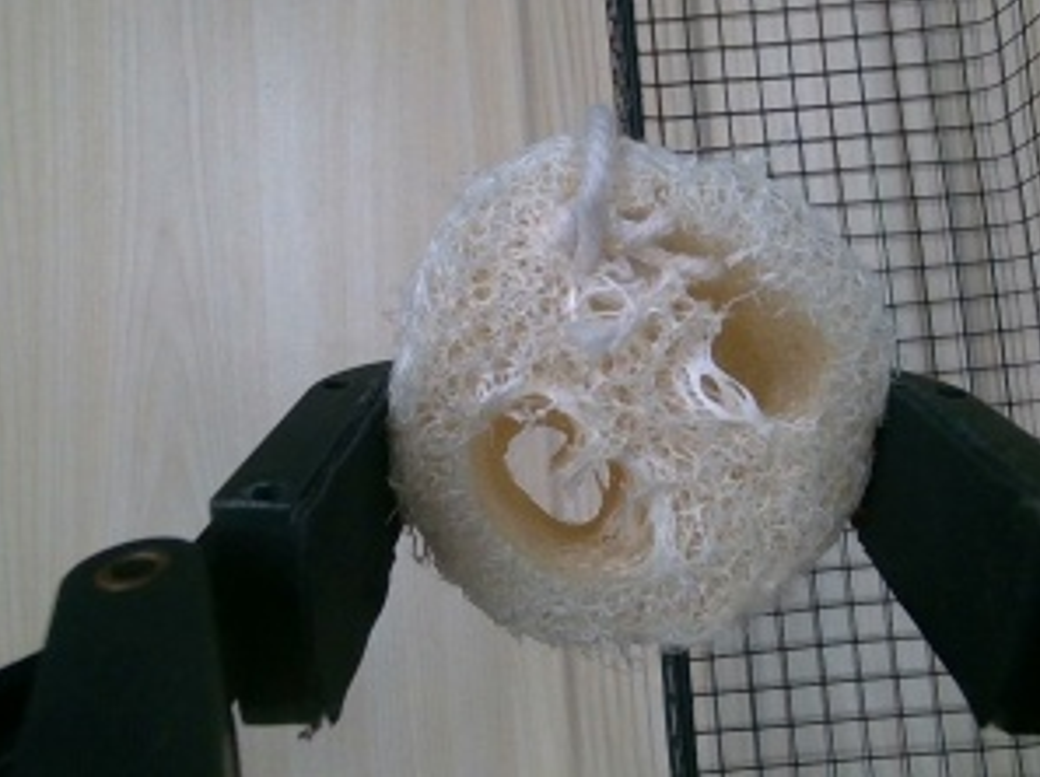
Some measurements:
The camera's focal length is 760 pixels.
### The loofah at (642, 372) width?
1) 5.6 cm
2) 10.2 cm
1) 5.6 cm

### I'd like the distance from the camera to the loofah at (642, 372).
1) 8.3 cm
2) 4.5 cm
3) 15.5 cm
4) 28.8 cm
1) 8.3 cm

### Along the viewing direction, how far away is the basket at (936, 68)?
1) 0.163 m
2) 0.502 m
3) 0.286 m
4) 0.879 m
3) 0.286 m

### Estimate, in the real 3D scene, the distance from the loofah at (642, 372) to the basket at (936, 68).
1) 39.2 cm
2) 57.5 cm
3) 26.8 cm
3) 26.8 cm

